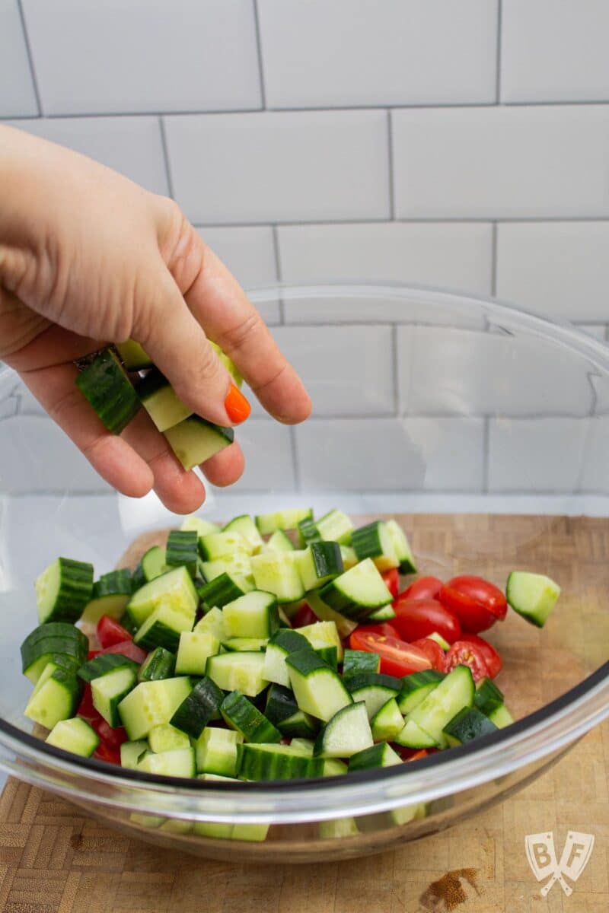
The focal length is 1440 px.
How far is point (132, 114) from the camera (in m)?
0.589
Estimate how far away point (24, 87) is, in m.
0.589
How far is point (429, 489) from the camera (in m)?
0.542
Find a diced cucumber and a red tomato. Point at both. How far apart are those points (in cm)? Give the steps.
Diced cucumber: at (109, 391), depth ~ 42.1 cm
Red tomato: at (390, 653), depth ~ 46.2 cm
Gap in the image plane ~ 11.9 cm
Depth gap = 46.2 - 42.1 = 4.1 cm
Total distance = sqrt(gap in the image plane**2 + depth gap**2) = sqrt(11.9**2 + 4.1**2) = 12.6 cm
